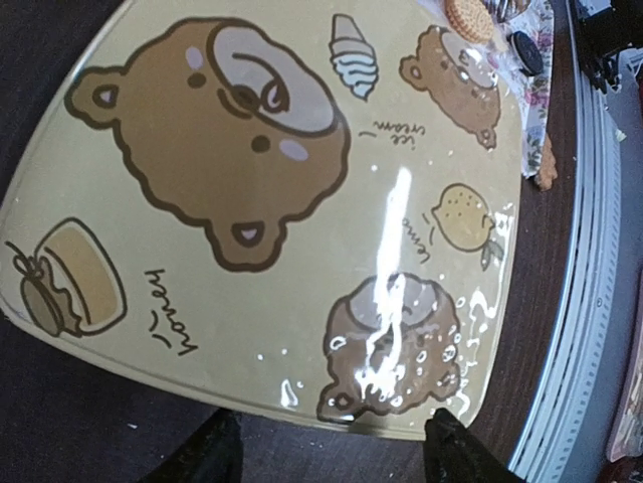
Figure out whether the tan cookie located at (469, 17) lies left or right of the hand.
Right.
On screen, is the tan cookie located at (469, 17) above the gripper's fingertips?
Yes.
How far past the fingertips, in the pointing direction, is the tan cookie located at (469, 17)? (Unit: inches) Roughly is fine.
That'd be 8 in.
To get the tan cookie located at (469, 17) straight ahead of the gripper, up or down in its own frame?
You'd move up.
